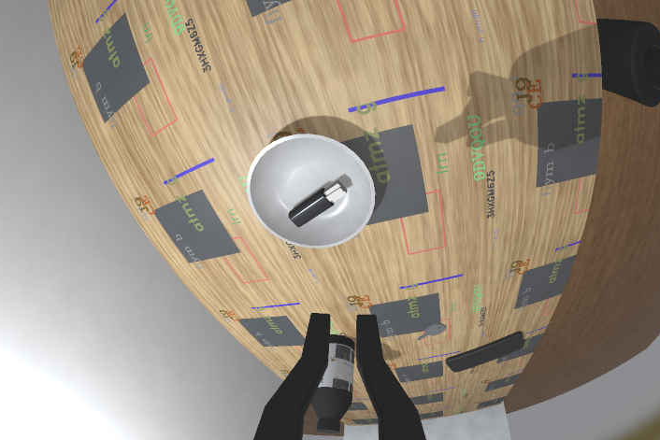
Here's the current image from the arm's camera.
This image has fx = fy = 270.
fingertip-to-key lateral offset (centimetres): 12.2 to the right
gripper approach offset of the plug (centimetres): 11.1
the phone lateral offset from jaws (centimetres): 24.1 to the right
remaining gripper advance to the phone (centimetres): 10.3
